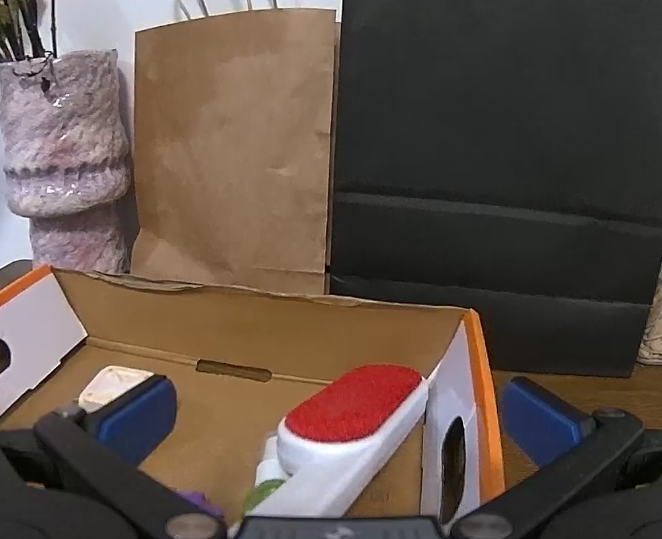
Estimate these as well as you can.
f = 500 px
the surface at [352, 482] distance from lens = 19.6 centimeters
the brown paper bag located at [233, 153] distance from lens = 39.9 centimeters
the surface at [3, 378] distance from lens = 28.8 centimeters
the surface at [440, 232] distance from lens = 34.7 centimeters
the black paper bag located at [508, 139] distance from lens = 31.5 centimeters
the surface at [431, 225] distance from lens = 34.6 centimeters
